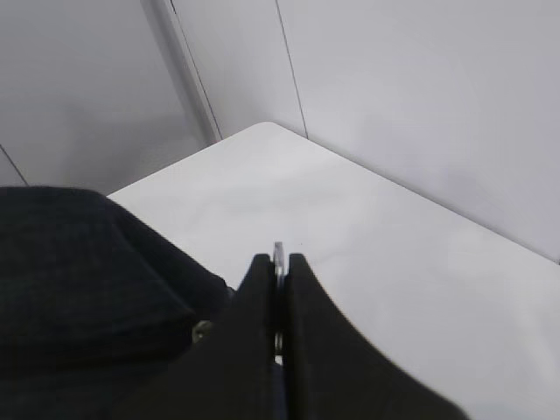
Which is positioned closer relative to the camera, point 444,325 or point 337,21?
point 444,325

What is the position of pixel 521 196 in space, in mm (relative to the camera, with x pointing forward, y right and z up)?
(390, 216, -2)

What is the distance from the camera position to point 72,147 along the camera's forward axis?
42.34 inches

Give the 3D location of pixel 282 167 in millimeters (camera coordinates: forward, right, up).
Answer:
(629, 0, 39)

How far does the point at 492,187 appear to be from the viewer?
414mm

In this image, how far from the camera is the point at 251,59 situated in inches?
28.46

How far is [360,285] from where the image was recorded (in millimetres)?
415

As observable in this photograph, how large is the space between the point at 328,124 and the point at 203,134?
0.646 metres

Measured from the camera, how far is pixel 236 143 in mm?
731

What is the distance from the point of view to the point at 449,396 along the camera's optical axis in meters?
0.313

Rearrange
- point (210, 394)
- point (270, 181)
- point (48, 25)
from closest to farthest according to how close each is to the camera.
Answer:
point (210, 394) < point (270, 181) < point (48, 25)

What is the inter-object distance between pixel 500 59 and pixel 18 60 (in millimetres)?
966

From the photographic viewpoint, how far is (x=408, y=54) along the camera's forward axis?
16.52 inches

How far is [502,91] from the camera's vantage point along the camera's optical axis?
35.2cm

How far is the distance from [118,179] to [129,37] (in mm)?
373

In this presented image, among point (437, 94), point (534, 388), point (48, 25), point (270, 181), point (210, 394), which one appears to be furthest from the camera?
point (48, 25)

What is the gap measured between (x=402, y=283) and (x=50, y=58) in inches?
36.03

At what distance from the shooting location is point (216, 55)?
84.9 cm

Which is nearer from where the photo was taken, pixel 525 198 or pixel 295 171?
pixel 525 198

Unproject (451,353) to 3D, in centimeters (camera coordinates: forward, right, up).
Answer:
(33.8, 13.2, -12.4)

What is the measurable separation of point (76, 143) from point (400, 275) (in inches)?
36.73

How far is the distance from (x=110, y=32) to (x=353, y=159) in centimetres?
68.7

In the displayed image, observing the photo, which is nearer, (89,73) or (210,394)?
(210,394)
